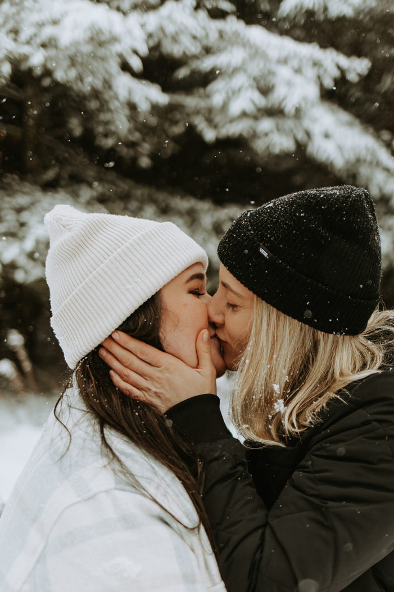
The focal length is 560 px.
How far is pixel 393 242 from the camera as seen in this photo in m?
4.95

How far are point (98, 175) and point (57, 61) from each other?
0.93 metres

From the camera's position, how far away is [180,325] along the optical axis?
5.10 ft

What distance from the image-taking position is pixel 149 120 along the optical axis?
4.95 m

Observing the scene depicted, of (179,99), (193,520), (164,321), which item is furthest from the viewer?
(179,99)

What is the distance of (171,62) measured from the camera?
15.9 ft

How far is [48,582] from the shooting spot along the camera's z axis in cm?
104

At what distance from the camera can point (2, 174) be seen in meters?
5.03

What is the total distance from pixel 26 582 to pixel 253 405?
0.82m

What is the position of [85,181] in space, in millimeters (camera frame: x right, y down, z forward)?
(-965, -987, 5014)

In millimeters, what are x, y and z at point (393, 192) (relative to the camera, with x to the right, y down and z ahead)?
(1715, -894, 4861)

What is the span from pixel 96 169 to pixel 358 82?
2.44 m

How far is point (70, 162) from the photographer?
504 cm

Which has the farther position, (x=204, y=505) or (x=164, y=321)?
(x=164, y=321)

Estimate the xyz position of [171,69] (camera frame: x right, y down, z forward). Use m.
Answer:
(-0.21, -1.89, 4.88)

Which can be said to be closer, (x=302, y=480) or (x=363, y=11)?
(x=302, y=480)

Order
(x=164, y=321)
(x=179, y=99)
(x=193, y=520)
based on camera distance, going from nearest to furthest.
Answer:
(x=193, y=520) < (x=164, y=321) < (x=179, y=99)

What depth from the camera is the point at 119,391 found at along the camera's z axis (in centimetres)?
142

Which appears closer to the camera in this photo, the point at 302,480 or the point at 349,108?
the point at 302,480

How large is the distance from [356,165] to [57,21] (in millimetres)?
2675

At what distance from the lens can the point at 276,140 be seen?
475 centimetres

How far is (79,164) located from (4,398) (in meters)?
2.20

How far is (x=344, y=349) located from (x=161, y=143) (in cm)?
379
